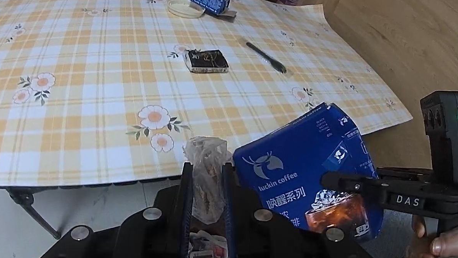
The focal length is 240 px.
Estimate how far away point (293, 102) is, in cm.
39.0
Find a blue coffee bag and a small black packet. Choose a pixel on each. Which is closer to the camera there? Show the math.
Blue coffee bag: at (288, 184), depth ~ 23.0 cm
Small black packet: at (206, 60), depth ~ 37.1 cm
Compare the depths: 23.0 < 37.1
Answer: blue coffee bag
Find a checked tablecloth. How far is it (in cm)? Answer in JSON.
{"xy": [73, 68], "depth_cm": 31.1}
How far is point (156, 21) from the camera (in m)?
0.464
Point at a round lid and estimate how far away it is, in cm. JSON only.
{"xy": [184, 7], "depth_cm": 53.8}
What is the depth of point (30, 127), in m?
0.226
